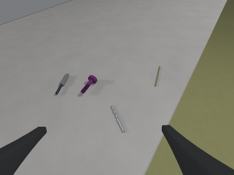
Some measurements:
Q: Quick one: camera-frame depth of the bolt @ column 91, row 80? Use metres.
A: It's about 0.290 m away.
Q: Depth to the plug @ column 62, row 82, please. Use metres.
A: Looks like 0.301 m.
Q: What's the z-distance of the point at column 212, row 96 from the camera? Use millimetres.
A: 1116 mm from the camera.
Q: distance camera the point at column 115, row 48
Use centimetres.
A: Approximately 40.9 cm.
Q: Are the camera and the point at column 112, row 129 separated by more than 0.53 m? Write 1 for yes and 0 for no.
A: 0
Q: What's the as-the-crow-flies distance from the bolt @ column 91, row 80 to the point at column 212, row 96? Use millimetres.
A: 1291 mm
